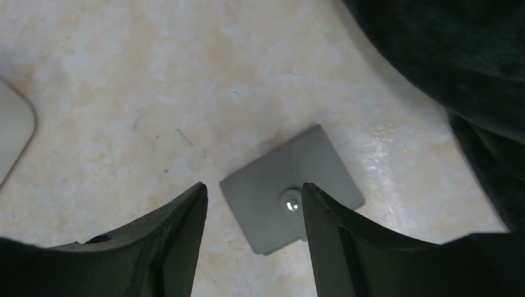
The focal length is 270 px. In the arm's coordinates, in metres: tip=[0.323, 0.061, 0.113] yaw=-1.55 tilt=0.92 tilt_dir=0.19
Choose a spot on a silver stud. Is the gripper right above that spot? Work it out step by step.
Silver stud: pixel (291, 202)
Where the gripper would land: (276, 177)
Offset right in the picture ≈ 0.013 m
Offset up in the picture ≈ -0.019 m
Picture right, in the arm's axes = (cos(yaw), sin(yaw)) = (cos(-1.55), sin(-1.55)) = (0.021, -1.000)
Picture up, in the arm's axes = (-sin(yaw), cos(yaw)) = (1.000, 0.021)
Move = offset right * picture right + offset up * picture up = 0.013 * (0.021, -1.000) + (-0.019) * (1.000, 0.021) = (-0.019, -0.013) m
Goal = tip + move = (0.323, 0.061) + (-0.019, -0.013) = (0.304, 0.048) m
Distance to move = sqrt((-0.019)^2 + (-0.013)^2) = 0.023 m
Lined up (within 0.02 m)? 0.023 >= 0.02, so no
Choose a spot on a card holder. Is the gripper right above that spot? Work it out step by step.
Card holder: pixel (273, 186)
Where the gripper would land: (276, 177)
Offset right in the picture ≈ -0.003 m
Offset up in the picture ≈ -0.007 m
Picture right, in the arm's axes = (cos(yaw), sin(yaw)) = (cos(-1.55), sin(-1.55)) = (0.021, -1.000)
Picture up, in the arm's axes = (-sin(yaw), cos(yaw)) = (1.000, 0.021)
Move = offset right * picture right + offset up * picture up = -0.003 * (0.021, -1.000) + (-0.007) * (1.000, 0.021) = (-0.007, 0.003) m
Goal = tip + move = (0.323, 0.061) + (-0.007, 0.003) = (0.316, 0.064) m
Distance to move = sqrt((-0.007)^2 + 0.003^2) = 0.008 m
Lined up (within 0.02 m)? 0.008 < 0.02, so yes
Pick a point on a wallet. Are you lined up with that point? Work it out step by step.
Wallet: pixel (291, 167)
Where the gripper would land: (276, 177)
Offset right in the picture ≈ 0.012 m
Offset up in the picture ≈ 0.010 m
Picture right, in the arm's axes = (cos(yaw), sin(yaw)) = (cos(-1.55), sin(-1.55)) = (0.021, -1.000)
Picture up, in the arm's axes = (-sin(yaw), cos(yaw)) = (1.000, 0.021)
Move = offset right * picture right + offset up * picture up = 0.012 * (0.021, -1.000) + 0.010 * (1.000, 0.021) = (0.010, -0.012) m
Goal = tip + move = (0.323, 0.061) + (0.010, -0.012) = (0.333, 0.049) m
Distance to move = sqrt(0.010^2 + (-0.012)^2) = 0.016 m
Lined up (within 0.02 m)? 0.016 < 0.02, so yes
